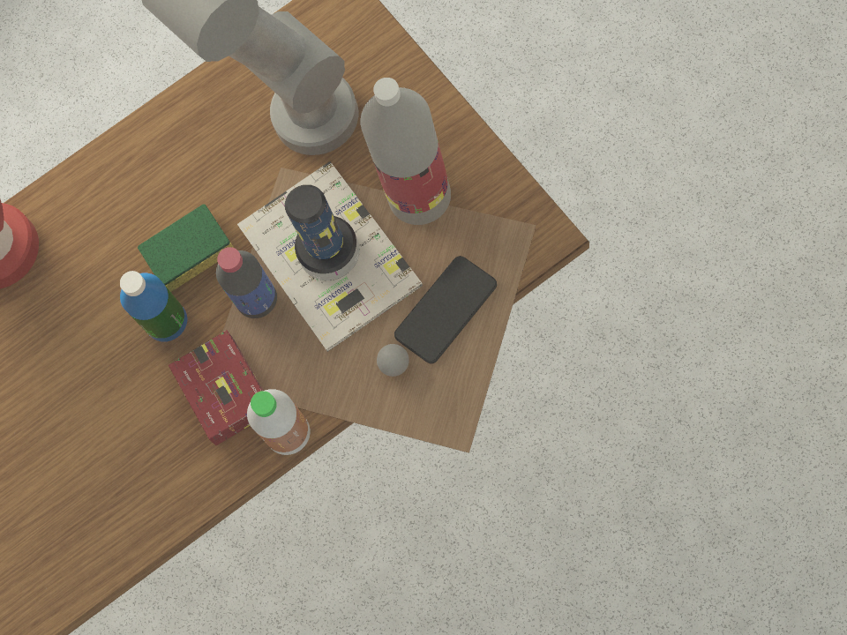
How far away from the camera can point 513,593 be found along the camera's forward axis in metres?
2.614

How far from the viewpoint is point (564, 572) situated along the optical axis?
2.614 metres

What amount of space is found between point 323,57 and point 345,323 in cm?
35.3

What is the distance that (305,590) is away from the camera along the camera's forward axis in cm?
266.3

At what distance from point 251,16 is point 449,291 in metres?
0.474

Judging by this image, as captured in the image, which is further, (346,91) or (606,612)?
(606,612)

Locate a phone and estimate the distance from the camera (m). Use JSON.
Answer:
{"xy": [445, 310], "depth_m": 1.940}

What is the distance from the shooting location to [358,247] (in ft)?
6.462

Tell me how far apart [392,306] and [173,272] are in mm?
305

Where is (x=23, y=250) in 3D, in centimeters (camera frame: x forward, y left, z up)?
(202.1, 55.8, 9.3)

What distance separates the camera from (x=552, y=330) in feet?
9.085

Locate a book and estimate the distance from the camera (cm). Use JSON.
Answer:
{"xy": [343, 295], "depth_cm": 196.4}

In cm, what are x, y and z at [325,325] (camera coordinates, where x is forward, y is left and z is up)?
(195.3, 13.3, -1.1)

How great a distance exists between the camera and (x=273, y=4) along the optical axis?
3089 mm

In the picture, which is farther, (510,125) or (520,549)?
(510,125)

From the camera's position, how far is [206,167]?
2.068 metres

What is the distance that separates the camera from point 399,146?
1.773 m

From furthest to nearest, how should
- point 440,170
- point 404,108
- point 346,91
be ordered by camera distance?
point 346,91 → point 440,170 → point 404,108

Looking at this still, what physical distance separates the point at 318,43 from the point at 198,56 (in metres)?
1.241
